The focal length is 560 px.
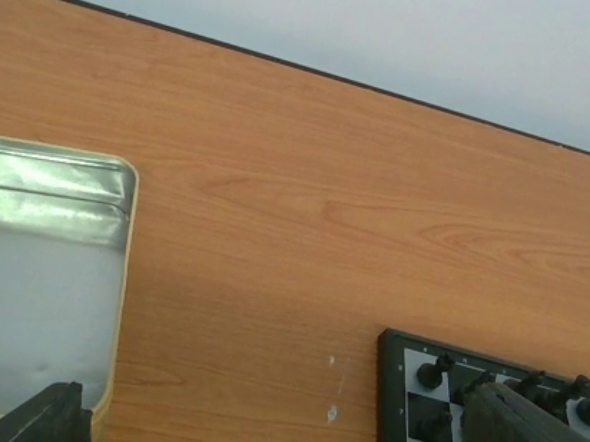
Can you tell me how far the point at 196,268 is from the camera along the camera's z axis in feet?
1.334

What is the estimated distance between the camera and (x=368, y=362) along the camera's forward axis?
1.325ft

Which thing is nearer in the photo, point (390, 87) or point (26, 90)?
point (26, 90)

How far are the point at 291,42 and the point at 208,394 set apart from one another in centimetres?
42.2

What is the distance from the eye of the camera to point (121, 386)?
335 mm

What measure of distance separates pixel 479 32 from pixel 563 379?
1.229 feet

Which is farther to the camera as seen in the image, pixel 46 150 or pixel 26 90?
pixel 26 90

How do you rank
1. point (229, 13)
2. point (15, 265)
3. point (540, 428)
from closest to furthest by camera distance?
1. point (540, 428)
2. point (15, 265)
3. point (229, 13)

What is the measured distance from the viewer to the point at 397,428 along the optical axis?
361mm

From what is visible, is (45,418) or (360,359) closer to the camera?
(45,418)

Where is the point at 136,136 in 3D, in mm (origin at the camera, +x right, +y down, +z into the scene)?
(-135, -72, 470)

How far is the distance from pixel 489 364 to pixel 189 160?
28.5cm

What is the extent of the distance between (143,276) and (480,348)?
0.264 meters

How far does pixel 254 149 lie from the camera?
1.663ft

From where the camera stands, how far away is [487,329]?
0.460 meters

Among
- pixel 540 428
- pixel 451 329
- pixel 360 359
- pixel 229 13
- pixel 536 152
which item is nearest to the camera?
pixel 540 428

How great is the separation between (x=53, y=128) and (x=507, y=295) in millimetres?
408

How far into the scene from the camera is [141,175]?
0.445 m

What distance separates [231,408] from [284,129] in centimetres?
28.1

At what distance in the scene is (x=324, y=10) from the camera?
601 millimetres

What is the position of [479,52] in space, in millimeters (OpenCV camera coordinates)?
(206, -190, 634)

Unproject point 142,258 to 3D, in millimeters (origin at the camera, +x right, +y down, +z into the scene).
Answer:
(-109, 27, 397)

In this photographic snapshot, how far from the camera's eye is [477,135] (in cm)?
64.1
